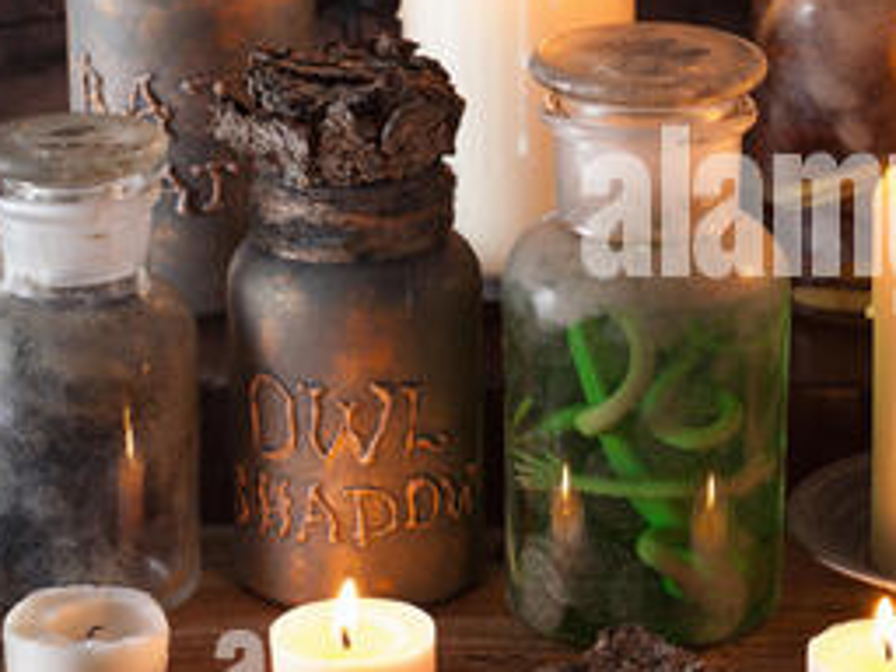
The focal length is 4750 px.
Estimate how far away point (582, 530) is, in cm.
122.2
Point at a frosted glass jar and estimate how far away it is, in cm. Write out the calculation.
Position in the image: (642, 358)
Edges: (642, 22), (649, 624)
Size in pixels = √((649 − 642)² + (624 − 22)²) = 602 px
Physical size ≈ 15.4 cm
Distance = focal length × physical size ÷ size in pixels = 4750 × 15.4 ÷ 602 = 121.5 cm
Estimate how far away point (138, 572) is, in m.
1.239
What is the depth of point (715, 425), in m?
1.216
